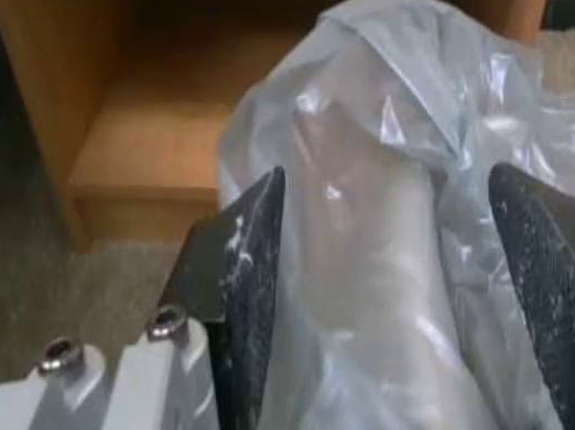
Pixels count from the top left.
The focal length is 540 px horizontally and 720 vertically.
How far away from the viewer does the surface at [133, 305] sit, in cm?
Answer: 50.2
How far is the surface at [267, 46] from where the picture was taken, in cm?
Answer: 59.1
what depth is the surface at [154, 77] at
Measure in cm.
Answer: 56.4
